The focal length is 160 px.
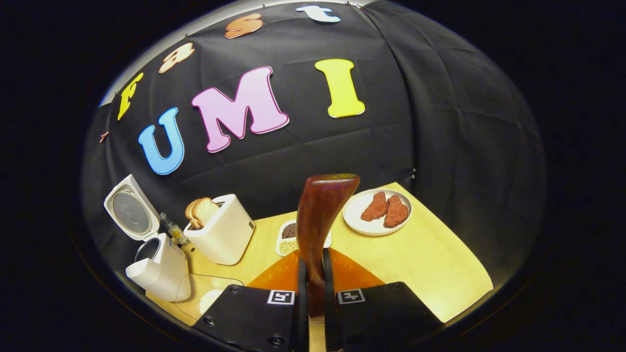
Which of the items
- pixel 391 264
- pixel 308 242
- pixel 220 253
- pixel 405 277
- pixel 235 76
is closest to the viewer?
pixel 308 242

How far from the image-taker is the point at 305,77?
48.0 cm

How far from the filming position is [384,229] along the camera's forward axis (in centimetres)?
35.7

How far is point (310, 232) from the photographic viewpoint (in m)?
0.09

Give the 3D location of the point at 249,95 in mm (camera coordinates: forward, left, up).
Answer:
(477, 241, 363)

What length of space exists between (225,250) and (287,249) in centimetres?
17.7

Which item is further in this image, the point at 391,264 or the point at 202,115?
the point at 202,115

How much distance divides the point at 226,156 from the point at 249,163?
0.359 ft

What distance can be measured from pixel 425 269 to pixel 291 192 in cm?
57.2

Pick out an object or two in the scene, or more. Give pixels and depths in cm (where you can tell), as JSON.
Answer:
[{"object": "white toaster", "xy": [222, 230], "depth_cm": 35.3}, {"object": "plate", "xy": [359, 222], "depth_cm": 41.6}, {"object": "clear mat", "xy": [211, 294]}, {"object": "cooker", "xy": [159, 266]}, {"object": "wooden spoon", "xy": [318, 225], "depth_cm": 8.8}]

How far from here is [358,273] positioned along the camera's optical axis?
0.09 meters

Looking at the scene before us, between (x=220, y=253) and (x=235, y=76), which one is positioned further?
(x=235, y=76)

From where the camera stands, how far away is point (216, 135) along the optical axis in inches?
20.48

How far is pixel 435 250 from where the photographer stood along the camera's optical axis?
0.765 ft

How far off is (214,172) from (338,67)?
28.47 inches

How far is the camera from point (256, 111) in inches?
20.02

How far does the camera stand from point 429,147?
56.7cm

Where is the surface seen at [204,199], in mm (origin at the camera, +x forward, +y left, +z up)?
(371, 316, -65)
